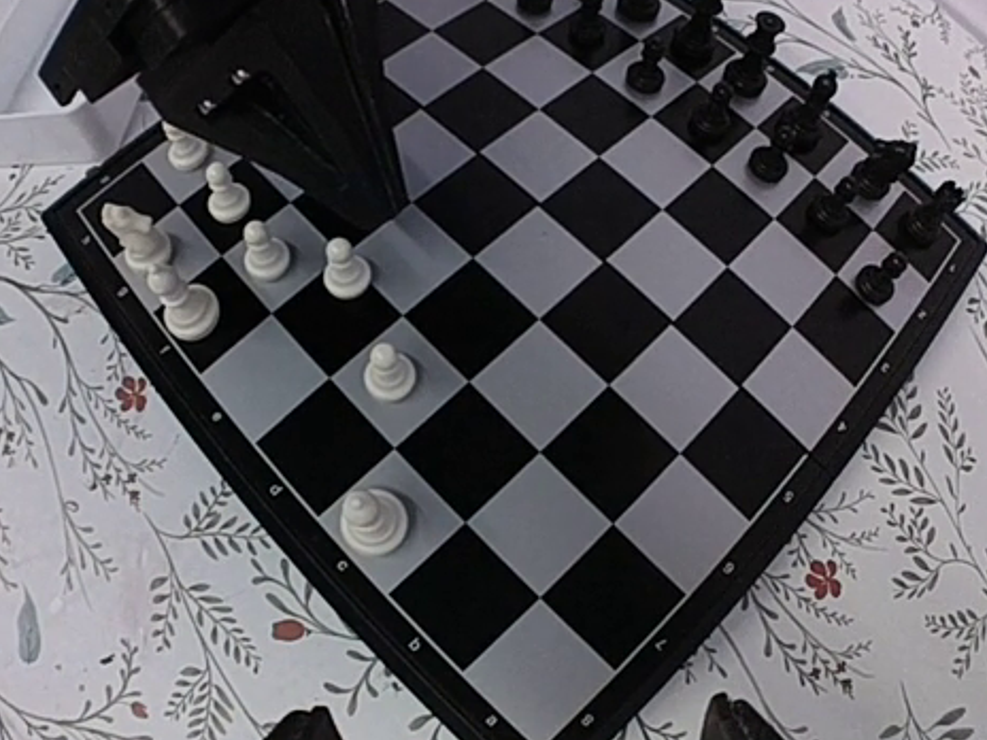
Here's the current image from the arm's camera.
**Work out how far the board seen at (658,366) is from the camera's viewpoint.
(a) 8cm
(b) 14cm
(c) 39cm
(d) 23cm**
(d)

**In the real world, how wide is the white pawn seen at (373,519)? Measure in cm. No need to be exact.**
2cm.

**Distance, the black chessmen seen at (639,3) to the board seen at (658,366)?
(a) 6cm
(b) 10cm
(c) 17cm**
(c)

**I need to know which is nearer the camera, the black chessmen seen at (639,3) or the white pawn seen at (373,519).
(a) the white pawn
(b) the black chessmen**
(a)

